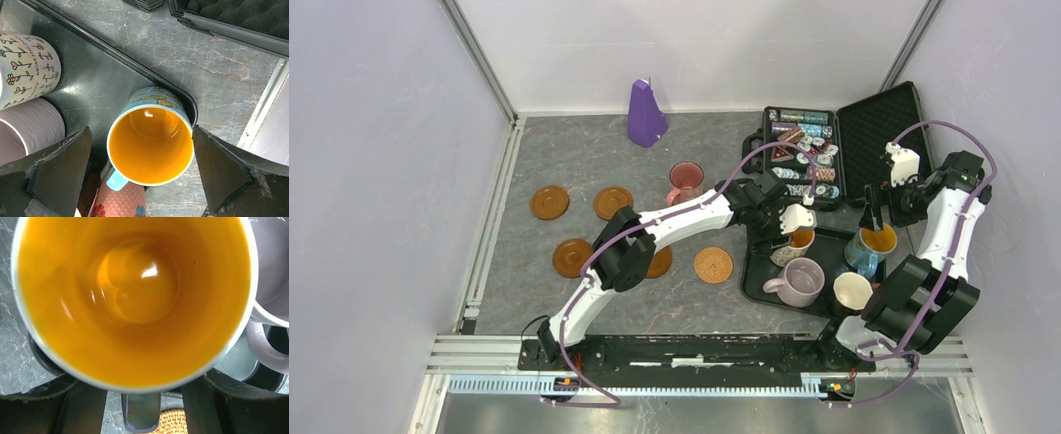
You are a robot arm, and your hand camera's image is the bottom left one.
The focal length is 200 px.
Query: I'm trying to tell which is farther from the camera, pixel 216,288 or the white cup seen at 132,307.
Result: the white cup seen at 132,307
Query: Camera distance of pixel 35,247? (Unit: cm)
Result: about 7.2 cm
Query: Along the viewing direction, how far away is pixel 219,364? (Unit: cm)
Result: about 20.3 cm
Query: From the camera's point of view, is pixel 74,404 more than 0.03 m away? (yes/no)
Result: yes
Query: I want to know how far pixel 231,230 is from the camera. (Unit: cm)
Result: about 7.0 cm
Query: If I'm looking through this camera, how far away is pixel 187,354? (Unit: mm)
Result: about 79 mm
